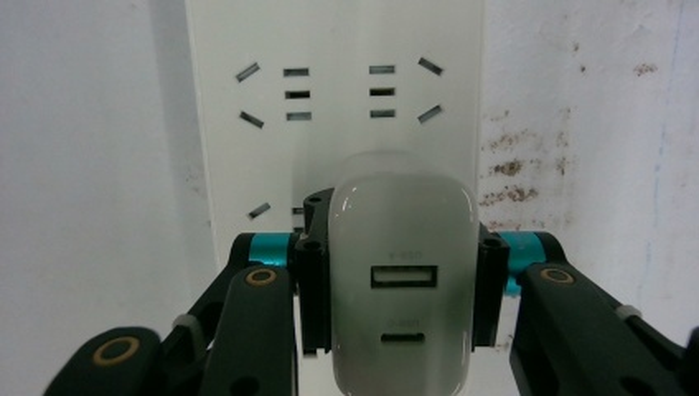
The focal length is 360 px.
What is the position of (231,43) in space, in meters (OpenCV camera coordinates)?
(-0.034, -0.045, 0.104)

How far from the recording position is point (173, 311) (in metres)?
0.15

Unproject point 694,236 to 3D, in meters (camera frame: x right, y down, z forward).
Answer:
(0.141, 0.016, 0.146)

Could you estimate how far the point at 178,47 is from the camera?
0.13 m

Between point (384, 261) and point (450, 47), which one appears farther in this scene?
point (450, 47)

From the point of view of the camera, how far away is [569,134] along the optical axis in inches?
5.40

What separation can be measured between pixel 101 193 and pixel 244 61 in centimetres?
8.7

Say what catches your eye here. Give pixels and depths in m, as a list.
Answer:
- white USB charger [404, 281]: 0.077 m

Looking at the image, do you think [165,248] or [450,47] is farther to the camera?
[165,248]

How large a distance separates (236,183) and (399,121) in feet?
0.18

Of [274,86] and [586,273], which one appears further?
[586,273]

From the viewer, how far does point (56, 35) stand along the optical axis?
0.13 metres

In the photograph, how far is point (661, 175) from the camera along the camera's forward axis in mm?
141

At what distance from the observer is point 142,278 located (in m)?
0.15

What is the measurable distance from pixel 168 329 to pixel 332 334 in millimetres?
107

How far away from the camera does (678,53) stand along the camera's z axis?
0.13 meters

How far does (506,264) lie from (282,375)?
54mm

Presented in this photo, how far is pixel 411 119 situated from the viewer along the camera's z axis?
10.8 centimetres
